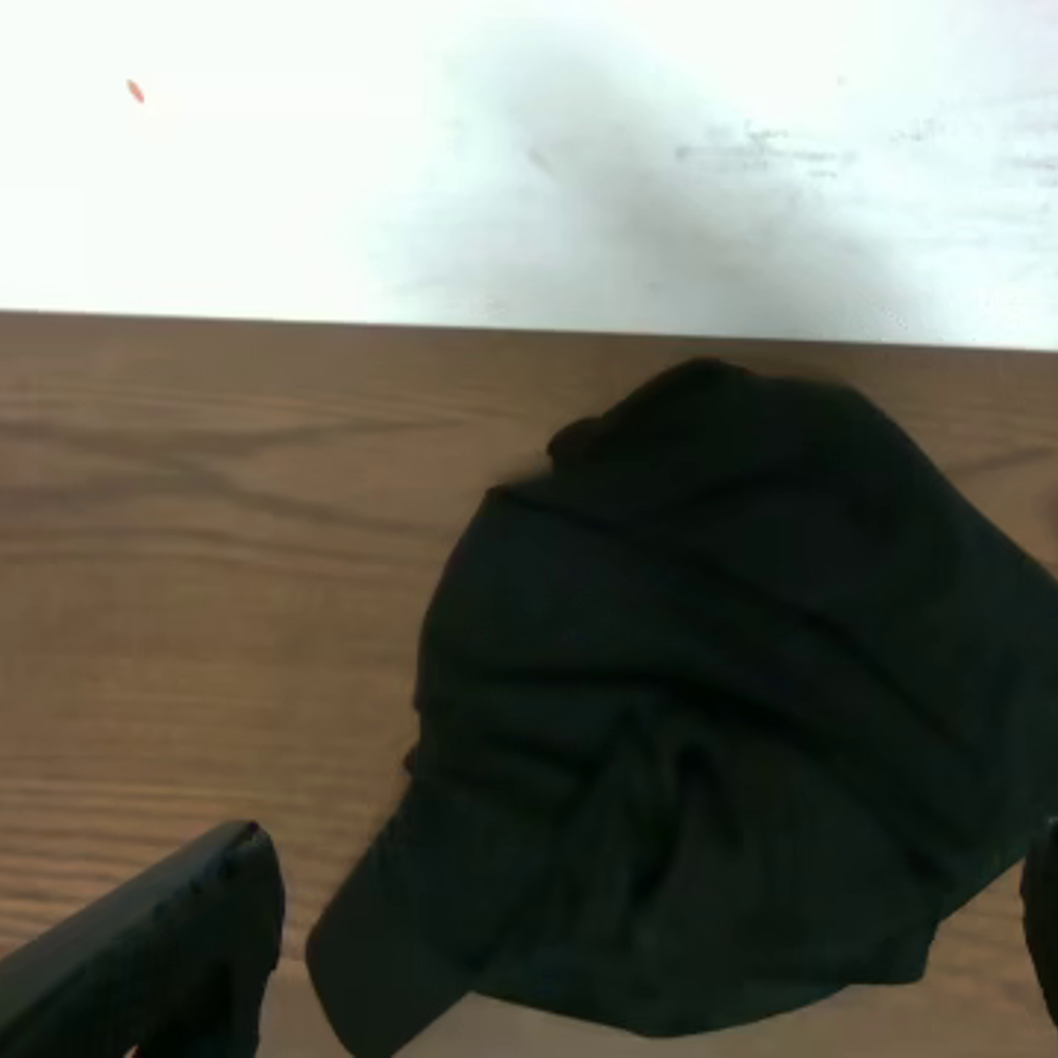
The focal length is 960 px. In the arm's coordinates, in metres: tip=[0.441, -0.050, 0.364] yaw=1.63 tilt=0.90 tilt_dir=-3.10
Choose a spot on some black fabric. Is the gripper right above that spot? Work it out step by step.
Black fabric: pixel (777, 695)
Going straight down, the gripper lands at: (632, 955)
Error right in the image ≈ 0.066 m
Error up in the image ≈ 0.112 m
Image right, in the arm's axes = (cos(yaw), sin(yaw)) = (cos(1.63), sin(1.63)) = (-0.059, 0.998)
Image up, in the arm's axes = (-sin(yaw), cos(yaw)) = (-0.998, -0.059)
Move = error right * image right + error up * image up = 0.066 * (-0.059, 0.998) + 0.112 * (-0.998, -0.059) = (-0.116, 0.059) m
Target = tip + move = (0.441, -0.050) + (-0.116, 0.059) = (0.325, 0.009) m
Length of the move = sqrt((-0.116)^2 + 0.059^2) = 0.130 m
Lined up (within 0.02 m)? 0.130 >= 0.02, so no
